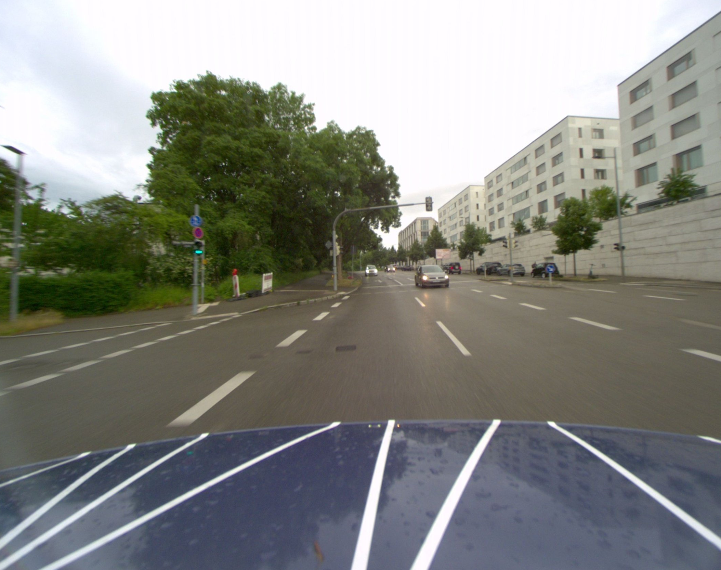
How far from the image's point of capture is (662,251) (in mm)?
23232

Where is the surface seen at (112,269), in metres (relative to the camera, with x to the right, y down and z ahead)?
(-12.36, -0.84, 17.11)

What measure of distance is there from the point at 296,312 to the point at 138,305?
7493 mm

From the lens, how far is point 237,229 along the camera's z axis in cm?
1871

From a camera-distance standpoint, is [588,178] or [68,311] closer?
[68,311]

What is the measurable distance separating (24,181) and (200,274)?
6.79m

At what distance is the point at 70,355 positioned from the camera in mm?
7458

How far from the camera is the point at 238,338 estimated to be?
820 cm

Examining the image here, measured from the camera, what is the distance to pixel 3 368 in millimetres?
6730

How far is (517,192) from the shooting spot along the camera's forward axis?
52117 mm

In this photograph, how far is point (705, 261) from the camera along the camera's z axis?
2020 cm

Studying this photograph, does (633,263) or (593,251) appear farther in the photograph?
(593,251)

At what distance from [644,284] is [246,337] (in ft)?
78.2

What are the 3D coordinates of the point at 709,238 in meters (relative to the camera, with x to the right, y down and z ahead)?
(25.30, -3.32, 19.83)

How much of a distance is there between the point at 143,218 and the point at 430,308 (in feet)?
45.1

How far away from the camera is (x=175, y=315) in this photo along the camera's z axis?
13.2 m

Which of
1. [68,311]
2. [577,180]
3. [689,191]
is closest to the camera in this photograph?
[68,311]

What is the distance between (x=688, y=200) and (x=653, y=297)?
963 inches

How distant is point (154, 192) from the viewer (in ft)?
69.4

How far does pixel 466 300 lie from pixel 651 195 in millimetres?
31216

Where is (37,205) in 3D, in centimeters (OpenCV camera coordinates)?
(-1571, -400, 1688)

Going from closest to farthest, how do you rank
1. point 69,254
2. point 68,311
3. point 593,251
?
point 68,311, point 69,254, point 593,251
